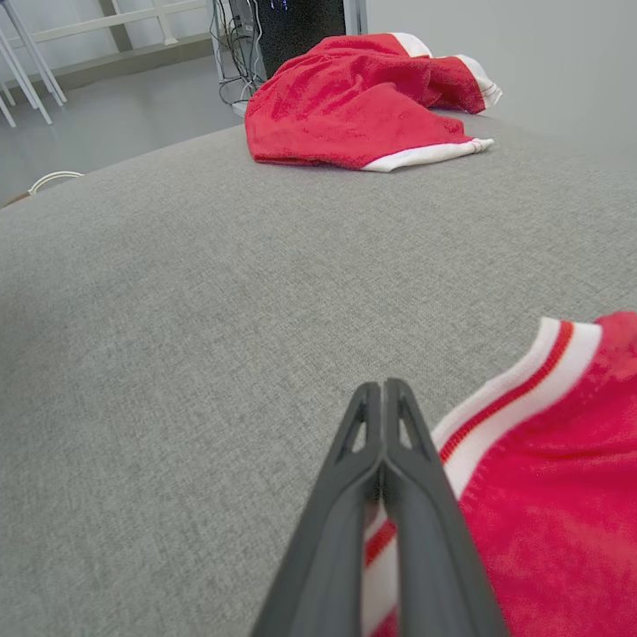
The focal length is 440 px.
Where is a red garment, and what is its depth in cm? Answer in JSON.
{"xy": [340, 113], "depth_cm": 31.8}
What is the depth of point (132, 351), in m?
0.192
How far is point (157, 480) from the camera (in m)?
0.146
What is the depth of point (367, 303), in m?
0.191
